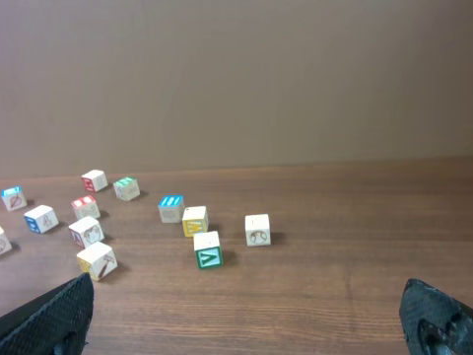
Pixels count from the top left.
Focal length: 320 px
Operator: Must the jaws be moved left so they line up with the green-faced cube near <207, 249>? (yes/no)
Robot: Yes.
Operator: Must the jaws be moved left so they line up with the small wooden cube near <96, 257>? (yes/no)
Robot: Yes.
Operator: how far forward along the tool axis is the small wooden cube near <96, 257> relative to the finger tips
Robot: Approximately 22cm.
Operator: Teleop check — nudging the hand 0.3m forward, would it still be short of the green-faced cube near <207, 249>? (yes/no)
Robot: No.
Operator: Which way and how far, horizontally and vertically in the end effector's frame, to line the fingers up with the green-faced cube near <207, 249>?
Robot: Left by 5cm, then down by 16cm.
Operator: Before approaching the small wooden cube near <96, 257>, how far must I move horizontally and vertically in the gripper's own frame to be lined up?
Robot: Left by 18cm, then down by 17cm.
